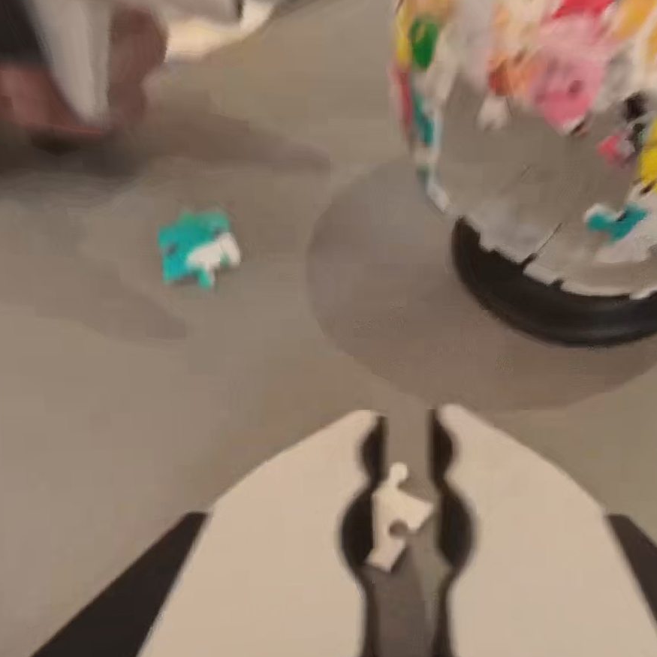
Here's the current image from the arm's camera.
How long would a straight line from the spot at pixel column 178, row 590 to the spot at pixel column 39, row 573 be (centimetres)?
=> 12.1 centimetres.
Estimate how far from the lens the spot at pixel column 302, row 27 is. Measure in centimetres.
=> 33.4 centimetres.
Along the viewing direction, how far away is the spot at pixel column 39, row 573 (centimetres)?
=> 17.5 centimetres.
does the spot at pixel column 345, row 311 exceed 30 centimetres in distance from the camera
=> No.
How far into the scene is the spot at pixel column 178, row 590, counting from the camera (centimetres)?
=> 7.8 centimetres.
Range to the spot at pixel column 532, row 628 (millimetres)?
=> 66 millimetres.
